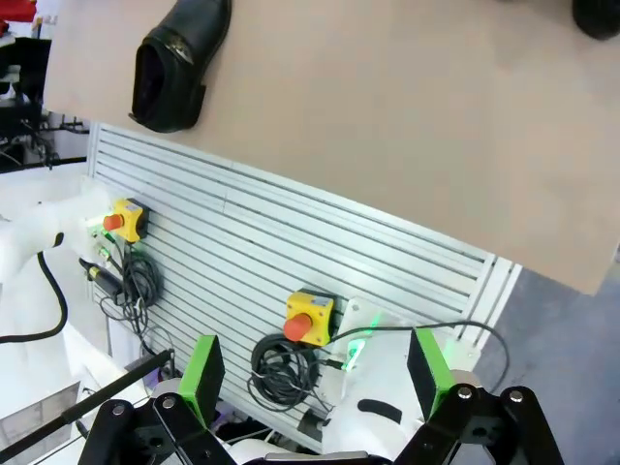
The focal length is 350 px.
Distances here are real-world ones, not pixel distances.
spatial distance the spot at (426, 126) to the spot at (280, 389)	22 inches
the spot at (280, 389) distance from viewpoint	27 inches
camera range to the spot at (381, 43)	14 inches
depth to the spot at (426, 126)	14 inches
the spot at (590, 176) range from camera	11 inches
farther from lens, the spot at (515, 174) or the spot at (295, 440)	the spot at (295, 440)
range to the spot at (573, 75)	11 inches
